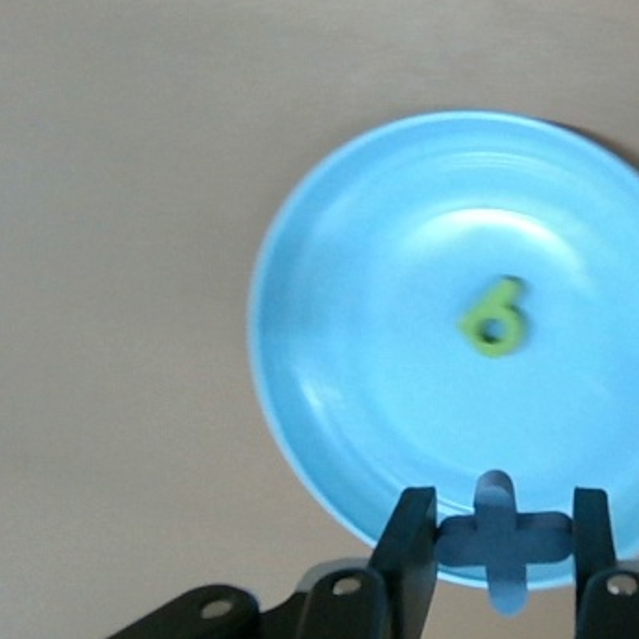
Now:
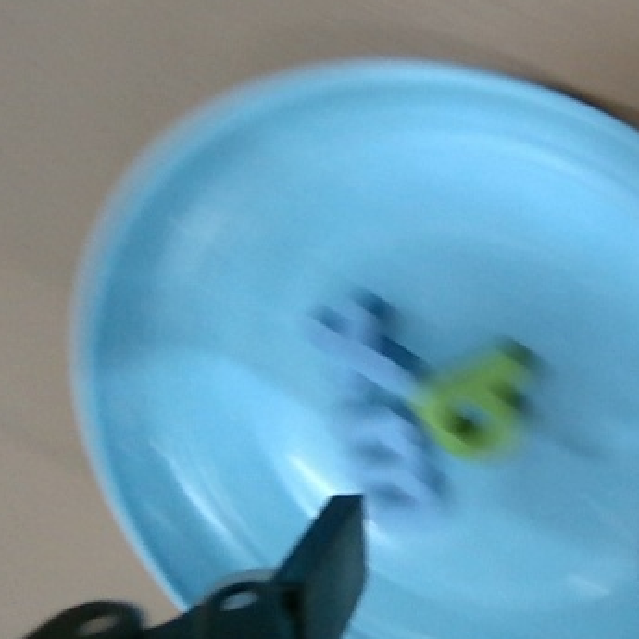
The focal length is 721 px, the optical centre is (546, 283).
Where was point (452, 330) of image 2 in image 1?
[477, 280]
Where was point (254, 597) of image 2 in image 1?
on the gripper
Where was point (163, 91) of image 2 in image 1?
[287, 176]
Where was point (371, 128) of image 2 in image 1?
[410, 165]
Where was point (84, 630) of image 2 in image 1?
on the gripper
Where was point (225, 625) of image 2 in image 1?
on the gripper
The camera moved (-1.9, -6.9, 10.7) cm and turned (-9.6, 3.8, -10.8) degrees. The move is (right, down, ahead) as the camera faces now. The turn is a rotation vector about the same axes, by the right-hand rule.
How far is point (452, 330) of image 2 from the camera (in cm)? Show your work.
Same point in image 1: (477, 280)
Lens distortion: small
Without the rotation = (477, 280) rotated by (9.6, -3.8, 10.8) degrees = (440, 140)
Shift in y = 140 - 330 = -190 px
Pixels from centre = 140 - 283 = -143 px
Depth = (focal length * move down - pixels from centre * move ahead) / shift = (721 * (-6.9) - (-143) * 10.7) / (-190) = (-4974.9 - (-1530.1)) / (-190) = -3444.8 / (-190) = 18.1 cm
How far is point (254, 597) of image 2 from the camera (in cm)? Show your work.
Same point in image 1: it moves with the camera, so can't triangulate
Estimated depth ≈ 11.3 cm
